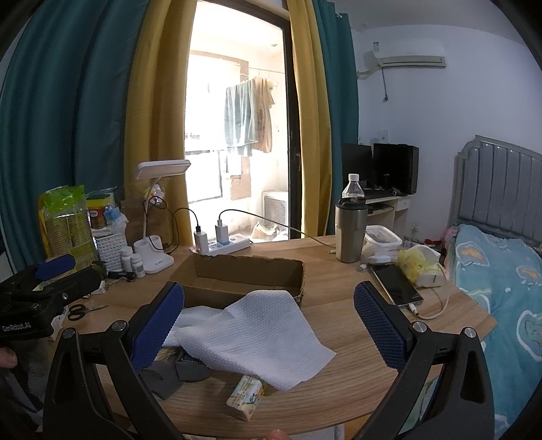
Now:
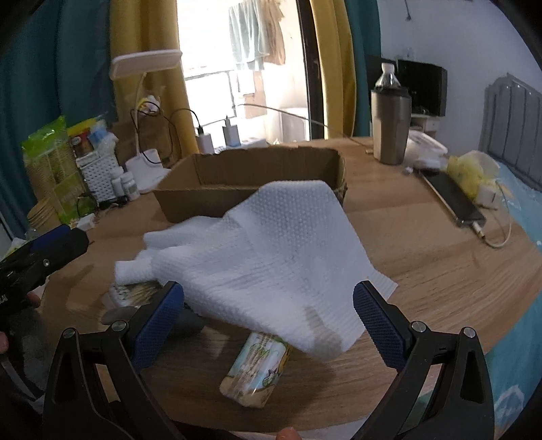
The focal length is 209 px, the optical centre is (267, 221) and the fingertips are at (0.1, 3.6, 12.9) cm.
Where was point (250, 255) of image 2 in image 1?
[238, 336]
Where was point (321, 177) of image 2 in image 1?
[287, 284]
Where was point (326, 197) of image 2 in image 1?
[288, 301]
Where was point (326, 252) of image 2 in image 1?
[285, 335]
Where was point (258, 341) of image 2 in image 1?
[247, 379]
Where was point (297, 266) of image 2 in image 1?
[266, 343]
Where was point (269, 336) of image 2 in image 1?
[253, 377]
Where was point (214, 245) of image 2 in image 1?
[217, 329]
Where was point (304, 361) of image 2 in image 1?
[271, 396]
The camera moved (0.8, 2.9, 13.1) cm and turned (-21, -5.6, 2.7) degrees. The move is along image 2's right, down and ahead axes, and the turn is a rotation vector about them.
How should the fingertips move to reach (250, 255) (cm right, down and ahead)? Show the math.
Same point in image 1: (238, 336)
Lens distortion: too large to triangulate
Depth ~ 17.7 cm
Right of the camera = (x - centre x) * depth / focal length = (250 - 267) * 17.7 / 209 = -1.4 cm
Down from the camera = (y - centre y) * depth / focal length = (255 - 221) * 17.7 / 209 = 2.9 cm
Offset = (right, down, depth) - fingertips = (-1.4, 2.9, 17.7) - (0.1, 3.6, 12.9) = (-1.5, -0.7, 4.8) cm
Between the fingers? no
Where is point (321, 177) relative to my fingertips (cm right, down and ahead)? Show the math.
Same point in image 1: (287, 284)
Lens distortion: too large to triangulate
Depth ~ 31.7 cm
Right of the camera ~ 8.4 cm
Down from the camera ~ -7.0 cm
Offset = (right, down, depth) - fingertips = (8.4, -7.0, 31.7) - (0.1, 3.6, 12.9) = (8.3, -10.6, 18.8) cm
Between the fingers? no
